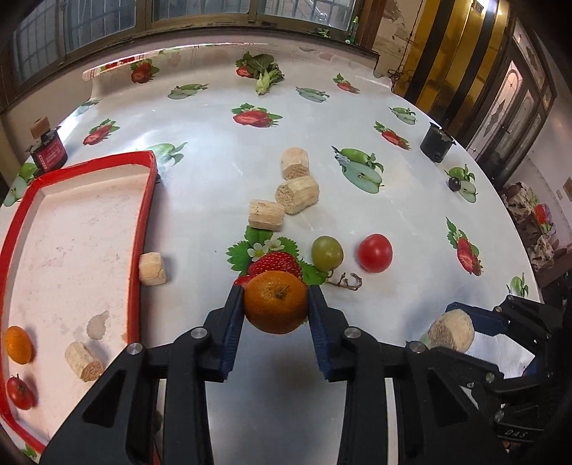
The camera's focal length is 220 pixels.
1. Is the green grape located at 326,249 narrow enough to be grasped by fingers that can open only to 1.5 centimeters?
nope
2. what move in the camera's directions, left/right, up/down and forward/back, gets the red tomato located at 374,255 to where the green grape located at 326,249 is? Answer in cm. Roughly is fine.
left 4 centimeters, up 1 centimeter and back 0 centimeters
